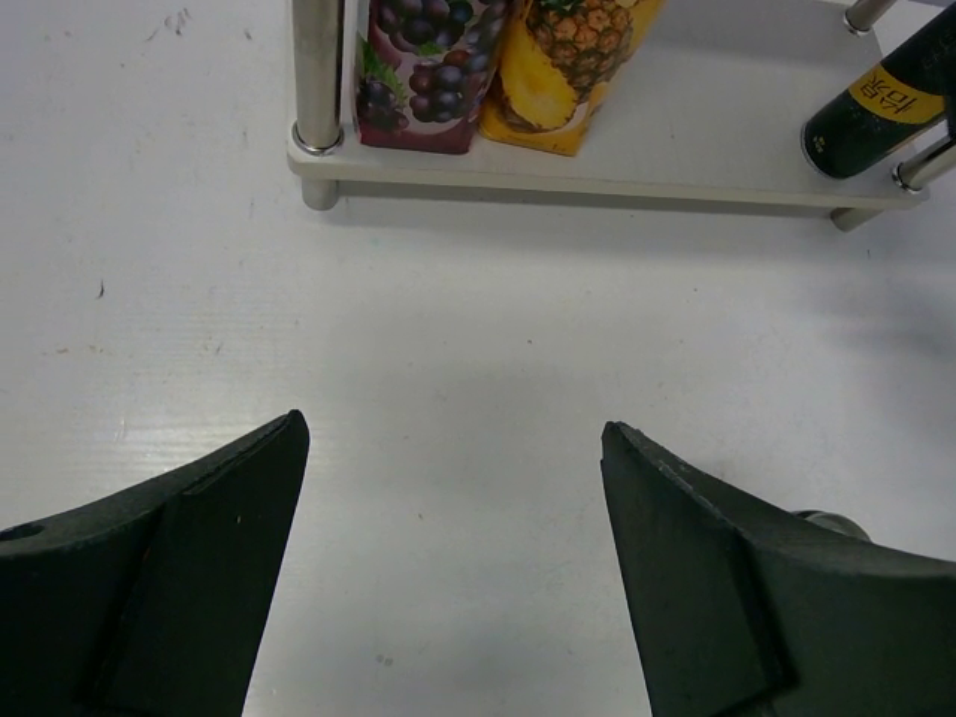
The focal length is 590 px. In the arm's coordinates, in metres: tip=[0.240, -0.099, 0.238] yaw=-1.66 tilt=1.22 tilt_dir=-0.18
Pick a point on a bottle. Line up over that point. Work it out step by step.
Bottle: at (894, 103)
Going straight down, the gripper lands at: (370, 506)
Offset right in the picture ≈ 0.305 m
Offset up in the picture ≈ 0.255 m
Picture right, in the arm's axes = (cos(yaw), sin(yaw)) = (cos(-1.66), sin(-1.66)) = (-0.089, -0.996)
Picture up, in the arm's axes = (-sin(yaw), cos(yaw)) = (0.996, -0.089)
Move = offset right × picture right + offset up × picture up = 0.305 × (-0.089, -0.996) + 0.255 × (0.996, -0.089) = (0.227, -0.326) m
Target = tip + move = (0.240, -0.099) + (0.227, -0.326) = (0.467, -0.425) m
Distance to move = √(0.227² + (-0.326)²) = 0.397 m
Lined up before moving (within 0.02 m)? 0.397 ≥ 0.02, so no
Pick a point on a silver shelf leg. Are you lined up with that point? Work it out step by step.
Silver shelf leg: at (323, 73)
Going straight down, the gripper lands at: (370, 506)
Offset right in the picture ≈ -0.051 m
Offset up in the picture ≈ 0.202 m
Picture right, in the arm's axes = (cos(yaw), sin(yaw)) = (cos(-1.66), sin(-1.66)) = (-0.089, -0.996)
Picture up, in the arm's axes = (-sin(yaw), cos(yaw)) = (0.996, -0.089)
Move = offset right × picture right + offset up × picture up = -0.051 × (-0.089, -0.996) + 0.202 × (0.996, -0.089) = (0.206, 0.033) m
Target = tip + move = (0.240, -0.099) + (0.206, 0.033) = (0.446, -0.066) m
Distance to move = √(0.206² + 0.033²) = 0.209 m
Lined up (within 0.02 m)? 0.209 ≥ 0.02, so no
